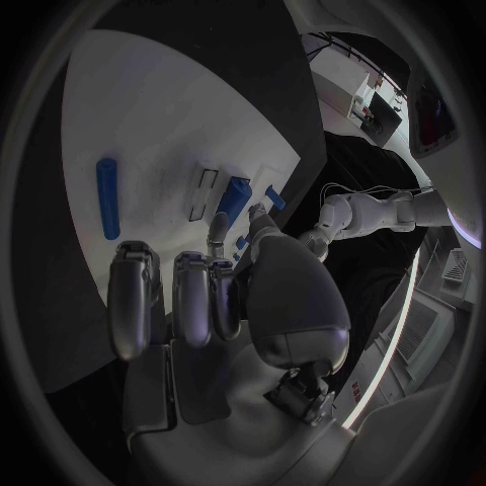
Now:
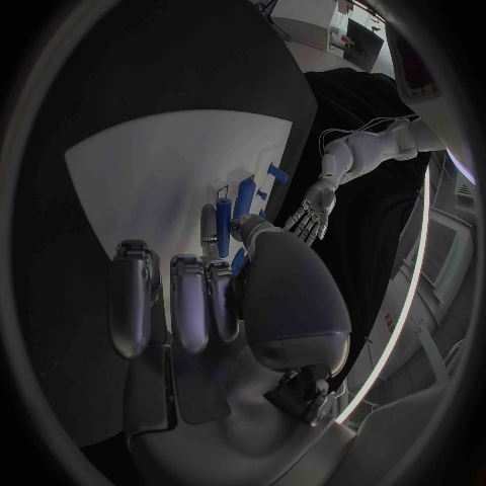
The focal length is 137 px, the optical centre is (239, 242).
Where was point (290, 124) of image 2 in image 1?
[298, 158]
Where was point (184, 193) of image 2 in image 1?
[169, 151]
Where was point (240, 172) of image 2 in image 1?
[236, 170]
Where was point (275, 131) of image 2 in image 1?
[282, 155]
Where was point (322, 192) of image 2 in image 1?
[315, 242]
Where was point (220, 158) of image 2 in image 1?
[219, 139]
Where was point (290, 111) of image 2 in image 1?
[301, 146]
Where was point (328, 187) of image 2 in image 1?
[322, 238]
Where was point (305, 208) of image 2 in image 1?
hidden
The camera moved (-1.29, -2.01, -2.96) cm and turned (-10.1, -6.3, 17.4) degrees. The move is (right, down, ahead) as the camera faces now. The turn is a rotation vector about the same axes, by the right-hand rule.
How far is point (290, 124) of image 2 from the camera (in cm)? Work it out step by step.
In image 1: (298, 158)
Lens distortion: too large to triangulate
Depth: about 26.4 cm
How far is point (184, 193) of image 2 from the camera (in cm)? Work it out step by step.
In image 1: (169, 151)
Lens distortion: too large to triangulate
Depth: about 11.8 cm
